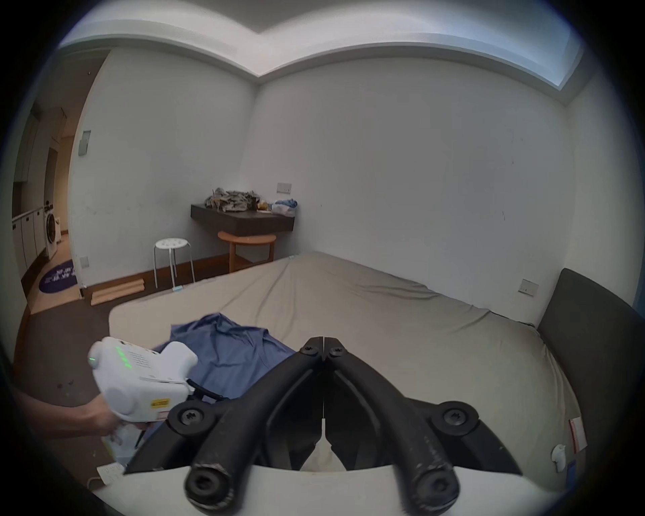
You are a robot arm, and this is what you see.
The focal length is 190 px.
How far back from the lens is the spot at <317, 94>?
From the lens, the spot at <317, 94> is about 1.355 m away.
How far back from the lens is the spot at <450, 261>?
From the lens, the spot at <450, 261> is about 1.113 m away.
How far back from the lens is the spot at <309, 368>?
From the lens, the spot at <309, 368> is about 0.079 m away.
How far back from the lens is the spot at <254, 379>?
From the lens, the spot at <254, 379> is about 0.410 m away.
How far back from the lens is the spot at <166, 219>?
From the lens, the spot at <166, 219> is about 1.468 m away.
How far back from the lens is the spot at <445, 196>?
From the lens, the spot at <445, 196> is about 1.057 m away.
